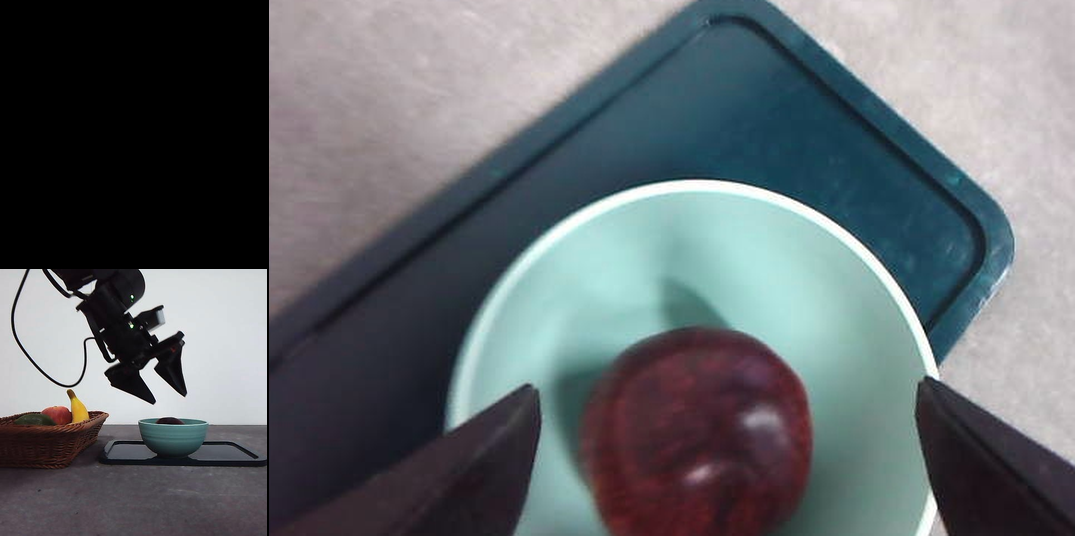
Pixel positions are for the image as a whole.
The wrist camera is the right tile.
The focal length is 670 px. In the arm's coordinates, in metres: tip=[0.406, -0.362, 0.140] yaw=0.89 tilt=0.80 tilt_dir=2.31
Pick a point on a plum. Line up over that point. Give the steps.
Plum: pixel (698, 445)
Where the gripper would land: (710, 435)
Gap right in the picture ≈ -0.003 m
Gap up in the picture ≈ -0.003 m
Picture right, in the arm's axes = (cos(yaw), sin(yaw)) = (cos(0.89), sin(0.89)) = (0.629, 0.777)
Picture up, in the arm's axes = (-sin(yaw), cos(yaw)) = (-0.777, 0.629)
Move = gap right · picture right + gap up · picture up = -0.003 · (0.629, 0.777) + (-0.003) · (-0.777, 0.629) = (0.000, -0.004) m
Target = tip + move = (0.406, -0.362) + (0.000, -0.004) = (0.406, -0.366) m
Distance to move = √(0.000² + (-0.004)²) = 0.004 m
Lined up to begin with (within 0.02 m)? 0.004 < 0.02, so yes
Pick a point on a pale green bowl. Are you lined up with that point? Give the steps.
Pale green bowl: pixel (839, 268)
Where the gripper would land: (710, 435)
Gap right in the picture ≈ 0.039 m
Gap up in the picture ≈ 0.049 m
Picture right, in the arm's axes = (cos(yaw), sin(yaw)) = (cos(0.89), sin(0.89)) = (0.629, 0.777)
Picture up, in the arm's axes = (-sin(yaw), cos(yaw)) = (-0.777, 0.629)
Move = gap right · picture right + gap up · picture up = 0.039 · (0.629, 0.777) + 0.049 · (-0.777, 0.629) = (-0.014, 0.061) m
Target = tip + move = (0.406, -0.362) + (-0.014, 0.061) = (0.392, -0.301) m
Distance to move = √((-0.014)² + 0.061²) = 0.063 m
Lined up (within 0.02 m)? 0.063 ≥ 0.02, so no
